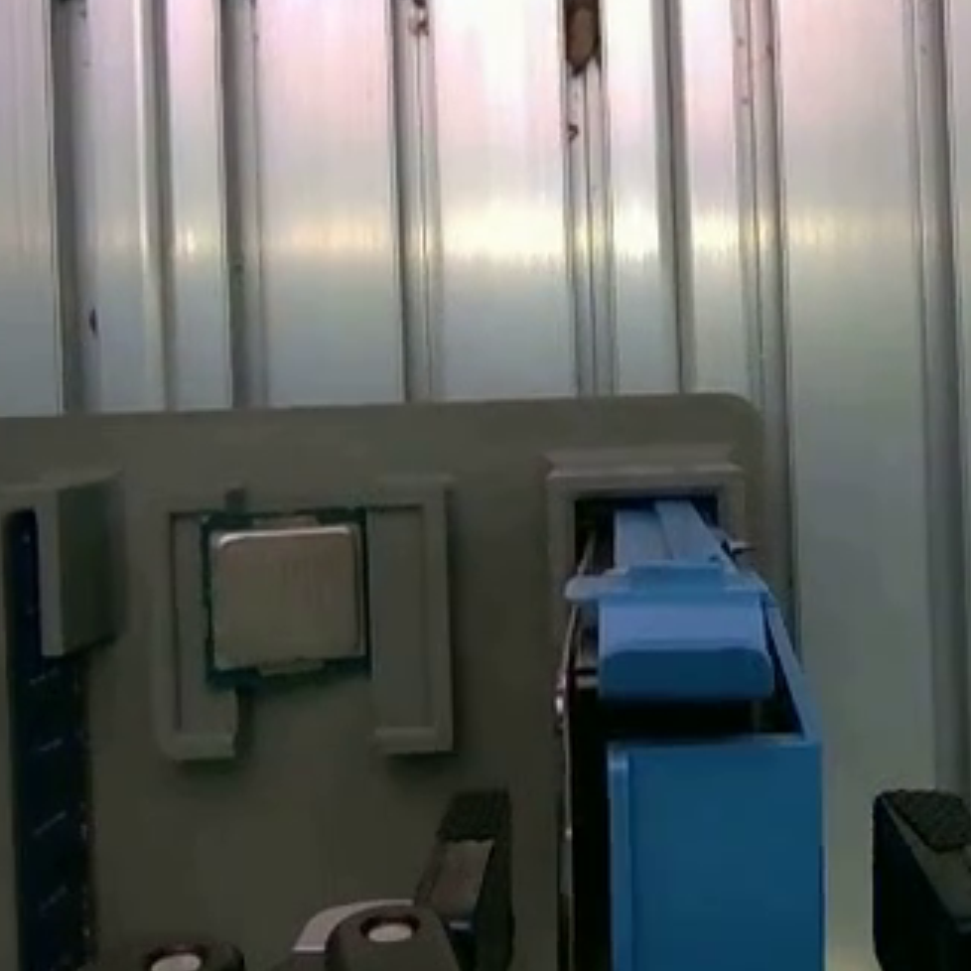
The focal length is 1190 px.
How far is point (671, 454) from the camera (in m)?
0.261
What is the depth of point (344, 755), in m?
0.264
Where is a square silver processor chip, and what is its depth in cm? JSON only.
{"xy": [284, 579], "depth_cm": 25.6}
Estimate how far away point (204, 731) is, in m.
0.256
